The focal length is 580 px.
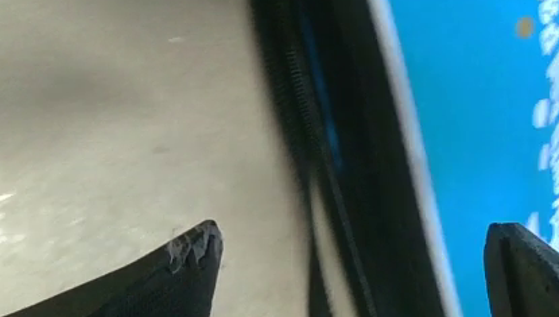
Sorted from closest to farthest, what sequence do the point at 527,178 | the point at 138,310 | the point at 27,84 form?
1. the point at 138,310
2. the point at 27,84
3. the point at 527,178

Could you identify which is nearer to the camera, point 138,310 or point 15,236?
point 138,310

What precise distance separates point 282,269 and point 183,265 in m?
0.115

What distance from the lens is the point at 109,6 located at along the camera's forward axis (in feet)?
0.585

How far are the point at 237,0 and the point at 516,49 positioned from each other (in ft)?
0.333

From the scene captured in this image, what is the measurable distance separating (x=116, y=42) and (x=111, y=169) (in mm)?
40

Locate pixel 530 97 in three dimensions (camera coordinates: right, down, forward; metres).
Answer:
(0.098, -0.024, 0.213)

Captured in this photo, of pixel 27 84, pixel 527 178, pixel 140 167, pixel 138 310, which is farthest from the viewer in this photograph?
pixel 527 178

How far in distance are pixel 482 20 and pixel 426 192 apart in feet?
0.207

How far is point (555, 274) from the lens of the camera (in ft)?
0.344

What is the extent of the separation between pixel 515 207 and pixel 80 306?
0.183 m

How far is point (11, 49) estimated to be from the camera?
172mm

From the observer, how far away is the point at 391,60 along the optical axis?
0.178 meters

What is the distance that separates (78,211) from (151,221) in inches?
0.90

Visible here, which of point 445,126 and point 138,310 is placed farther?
point 445,126

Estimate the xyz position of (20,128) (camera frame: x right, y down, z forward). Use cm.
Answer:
(-7.1, -0.9, 18.0)

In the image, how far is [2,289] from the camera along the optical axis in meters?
0.193

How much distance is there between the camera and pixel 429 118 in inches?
7.37

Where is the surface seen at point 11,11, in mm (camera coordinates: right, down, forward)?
(-70, -39, 169)

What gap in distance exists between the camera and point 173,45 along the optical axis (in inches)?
7.46

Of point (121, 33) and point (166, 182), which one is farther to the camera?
point (166, 182)

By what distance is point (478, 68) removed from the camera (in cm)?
19.4

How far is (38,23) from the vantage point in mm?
172
